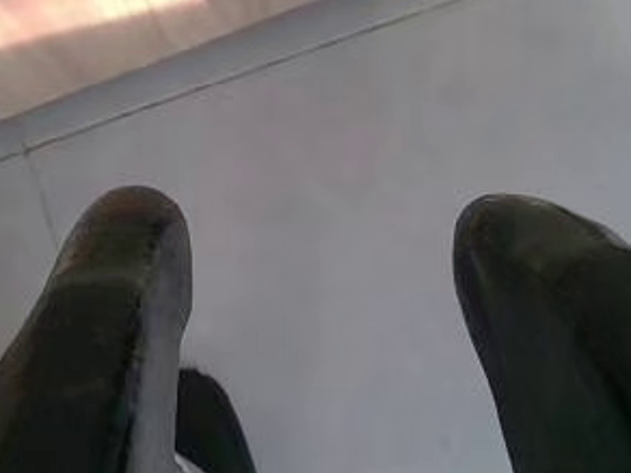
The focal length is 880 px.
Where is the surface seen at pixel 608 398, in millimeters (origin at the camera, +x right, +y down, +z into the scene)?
(22, 12, 70)

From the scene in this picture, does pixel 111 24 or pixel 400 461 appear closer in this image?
pixel 111 24

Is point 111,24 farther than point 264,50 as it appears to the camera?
No

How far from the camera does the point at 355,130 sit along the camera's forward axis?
0.651 m

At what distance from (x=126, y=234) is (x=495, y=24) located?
61.6 cm

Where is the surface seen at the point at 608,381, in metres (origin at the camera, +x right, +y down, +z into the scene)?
(0.022, 0.011, 0.070)

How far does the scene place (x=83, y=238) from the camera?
8.6cm

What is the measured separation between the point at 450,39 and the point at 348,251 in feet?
0.577

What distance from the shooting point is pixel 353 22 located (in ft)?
2.146

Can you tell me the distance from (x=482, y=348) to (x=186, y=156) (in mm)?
561

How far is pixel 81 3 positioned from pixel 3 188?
0.745ft

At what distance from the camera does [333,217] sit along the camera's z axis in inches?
25.45

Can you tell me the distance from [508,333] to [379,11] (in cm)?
59.3

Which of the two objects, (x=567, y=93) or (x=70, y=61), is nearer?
(x=70, y=61)

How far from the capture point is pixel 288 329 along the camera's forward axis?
0.641m

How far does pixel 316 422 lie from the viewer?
638 millimetres

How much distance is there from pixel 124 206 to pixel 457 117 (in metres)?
0.582

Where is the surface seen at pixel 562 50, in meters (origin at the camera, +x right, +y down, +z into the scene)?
(0.183, -0.140, 0.662)

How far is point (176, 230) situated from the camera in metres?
0.096

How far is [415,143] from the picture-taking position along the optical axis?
25.66 inches

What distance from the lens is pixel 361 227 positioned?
0.647 metres
